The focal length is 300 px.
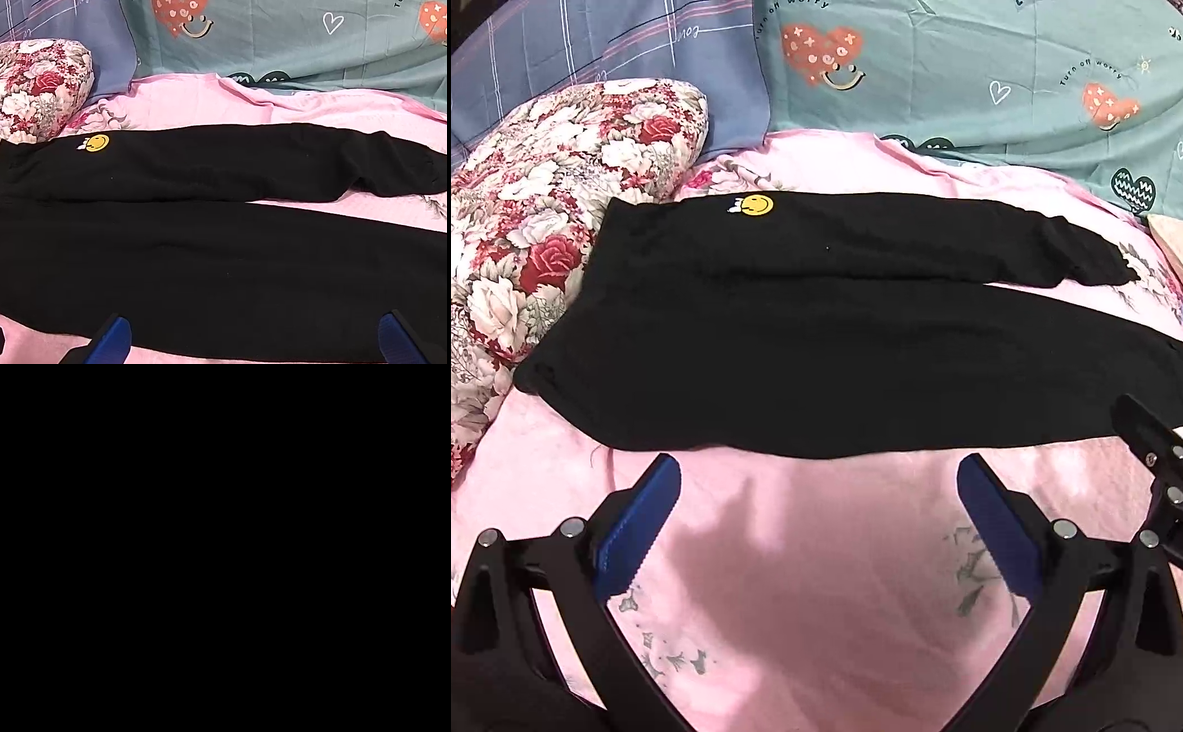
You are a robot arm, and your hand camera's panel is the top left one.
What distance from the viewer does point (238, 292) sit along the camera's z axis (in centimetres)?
23.1

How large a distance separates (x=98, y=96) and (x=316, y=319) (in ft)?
2.15

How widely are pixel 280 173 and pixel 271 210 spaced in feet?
0.20

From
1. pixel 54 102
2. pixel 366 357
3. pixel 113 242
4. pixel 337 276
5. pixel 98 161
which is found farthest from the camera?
pixel 54 102

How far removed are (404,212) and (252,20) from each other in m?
0.49

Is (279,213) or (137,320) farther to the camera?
(279,213)

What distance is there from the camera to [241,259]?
0.26 metres

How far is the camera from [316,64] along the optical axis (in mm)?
575

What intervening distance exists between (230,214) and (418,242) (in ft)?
0.67

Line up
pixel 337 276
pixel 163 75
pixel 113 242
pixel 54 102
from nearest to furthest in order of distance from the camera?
pixel 337 276
pixel 113 242
pixel 54 102
pixel 163 75

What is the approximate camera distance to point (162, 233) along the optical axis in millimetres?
290

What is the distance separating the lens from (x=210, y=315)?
0.700ft

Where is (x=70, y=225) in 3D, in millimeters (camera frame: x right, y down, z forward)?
(-176, 42, 307)

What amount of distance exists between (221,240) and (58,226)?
194 mm

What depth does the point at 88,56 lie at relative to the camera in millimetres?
600

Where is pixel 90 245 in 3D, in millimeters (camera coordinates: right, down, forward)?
(-138, 60, 281)

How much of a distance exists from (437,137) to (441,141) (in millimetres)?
16

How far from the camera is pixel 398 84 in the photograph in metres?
0.56

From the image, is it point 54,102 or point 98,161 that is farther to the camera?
point 54,102

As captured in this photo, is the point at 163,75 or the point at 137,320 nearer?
the point at 137,320

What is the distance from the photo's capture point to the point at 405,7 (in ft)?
1.52

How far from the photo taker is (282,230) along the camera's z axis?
0.29m

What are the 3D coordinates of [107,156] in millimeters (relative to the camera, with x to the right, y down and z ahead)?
(-176, -42, 431)
